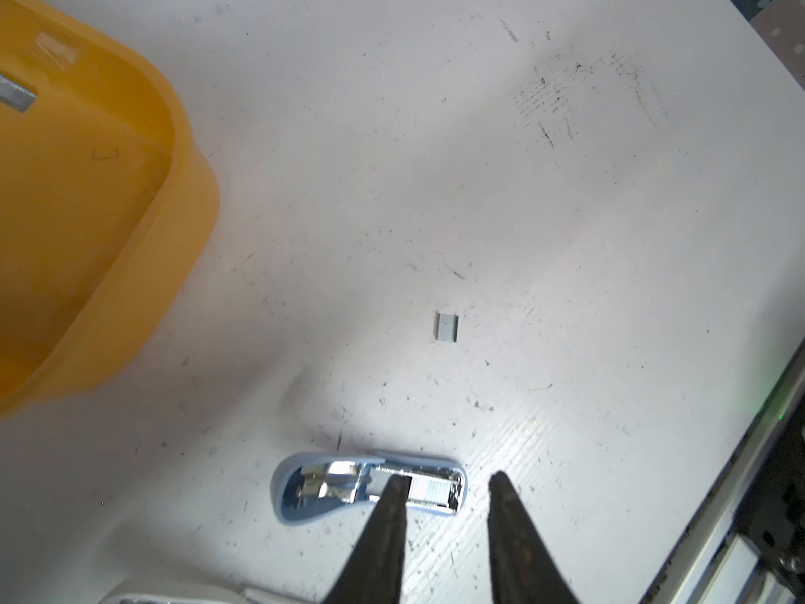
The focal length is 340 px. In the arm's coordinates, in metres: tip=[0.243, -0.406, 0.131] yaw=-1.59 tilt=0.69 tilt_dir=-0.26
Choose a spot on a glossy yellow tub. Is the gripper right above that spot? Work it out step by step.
Glossy yellow tub: pixel (91, 187)
Where the gripper would land: (405, 423)
Error right in the picture ≈ -0.182 m
Error up in the picture ≈ 0.128 m
Picture right, in the arm's axes = (cos(yaw), sin(yaw)) = (cos(-1.59), sin(-1.59)) = (-0.019, -1.000)
Picture up, in the arm's axes = (-sin(yaw), cos(yaw)) = (1.000, -0.019)
Move = error right × picture right + error up × picture up = -0.182 × (-0.019, -1.000) + 0.128 × (1.000, -0.019) = (0.131, 0.180) m
Goal = tip + move = (0.243, -0.406) + (0.131, 0.180) = (0.374, -0.226) m
Length of the move = √(0.131² + 0.180²) = 0.223 m
Lined up (within 0.02 m)? 0.223 ≥ 0.02, so no
